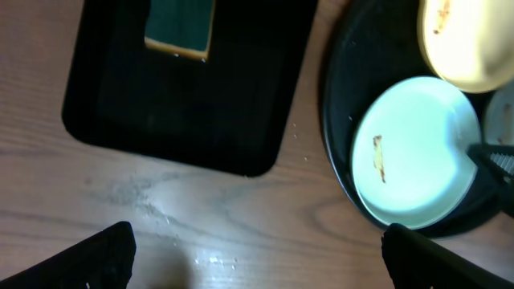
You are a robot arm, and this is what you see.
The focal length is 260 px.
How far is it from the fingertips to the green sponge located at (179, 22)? 20.9 cm
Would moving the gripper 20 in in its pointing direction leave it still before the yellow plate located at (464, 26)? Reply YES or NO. NO
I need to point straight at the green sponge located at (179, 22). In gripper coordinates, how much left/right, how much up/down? 7.1 cm left and 6.9 cm up
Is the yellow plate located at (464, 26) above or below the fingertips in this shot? above
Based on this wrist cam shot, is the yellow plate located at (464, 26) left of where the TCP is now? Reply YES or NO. NO
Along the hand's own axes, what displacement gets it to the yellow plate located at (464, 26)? 25.3 cm right, 6.3 cm up and 27.9 cm forward
